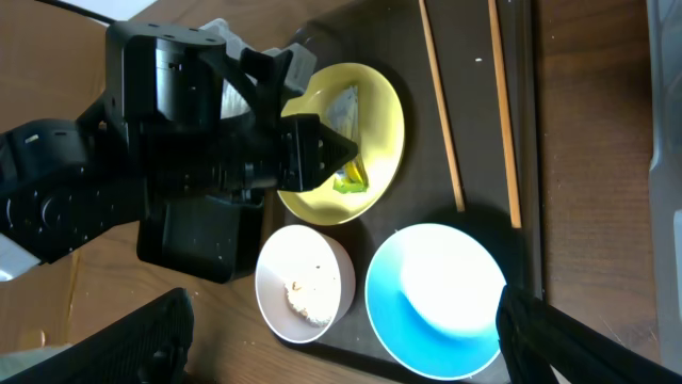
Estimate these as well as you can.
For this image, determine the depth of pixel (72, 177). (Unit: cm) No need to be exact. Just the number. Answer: 20
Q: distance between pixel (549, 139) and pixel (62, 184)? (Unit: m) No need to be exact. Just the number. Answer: 0.35
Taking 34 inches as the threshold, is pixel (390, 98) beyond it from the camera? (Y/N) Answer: N
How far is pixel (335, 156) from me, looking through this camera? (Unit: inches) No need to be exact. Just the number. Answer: 13
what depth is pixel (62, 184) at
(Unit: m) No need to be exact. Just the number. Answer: 0.20
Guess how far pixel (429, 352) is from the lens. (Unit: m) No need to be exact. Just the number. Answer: 0.29
